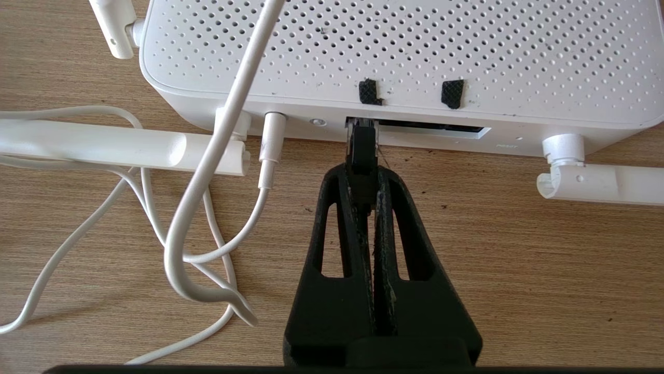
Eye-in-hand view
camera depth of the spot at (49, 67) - 15.8 cm.
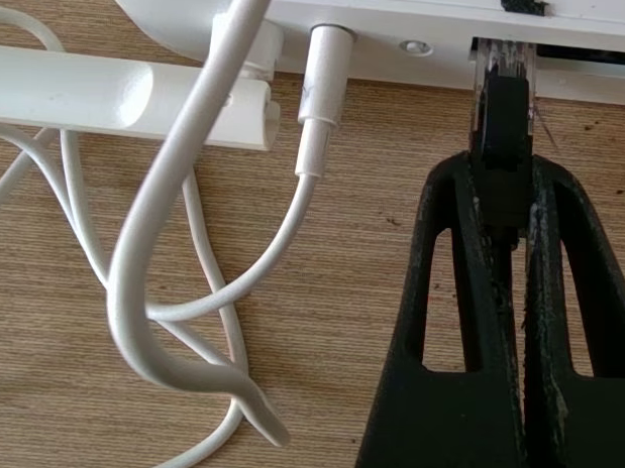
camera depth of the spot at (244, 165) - 14.9 cm.
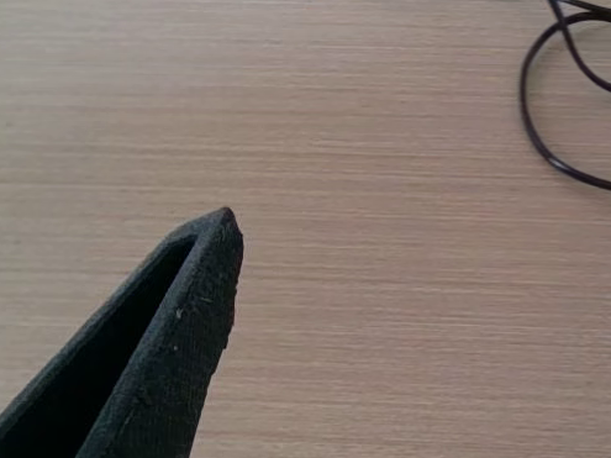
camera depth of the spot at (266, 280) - 33.3 cm.
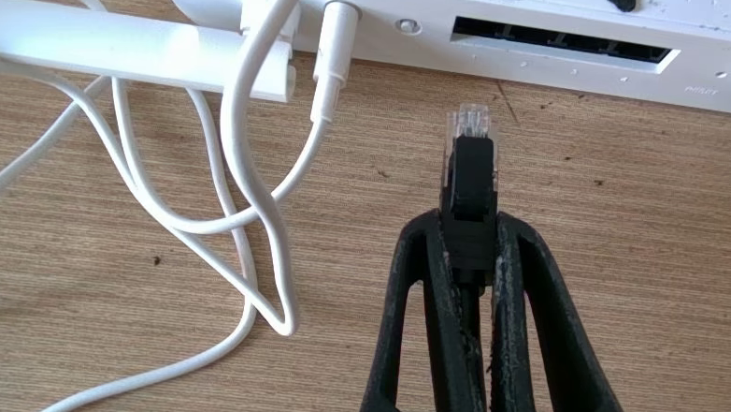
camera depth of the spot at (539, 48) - 15.5 cm.
